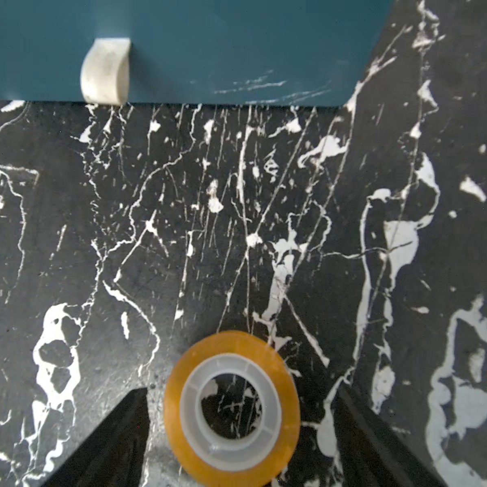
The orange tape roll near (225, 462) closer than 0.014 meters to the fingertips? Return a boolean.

false

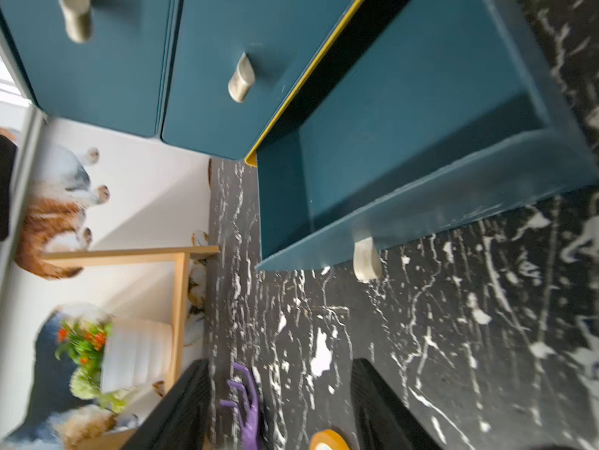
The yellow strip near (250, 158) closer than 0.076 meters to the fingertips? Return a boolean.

false

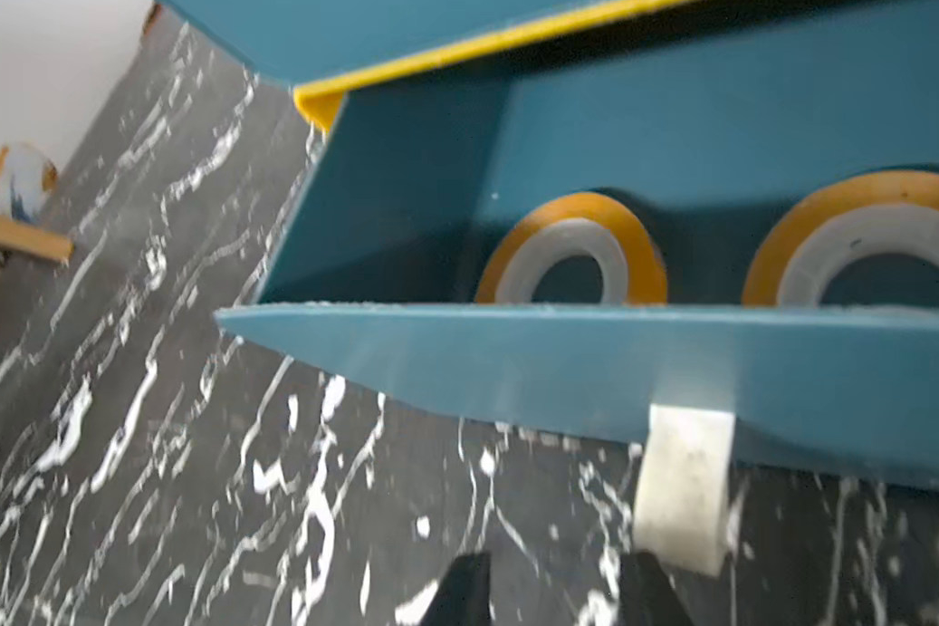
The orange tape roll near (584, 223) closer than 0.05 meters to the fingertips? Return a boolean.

false

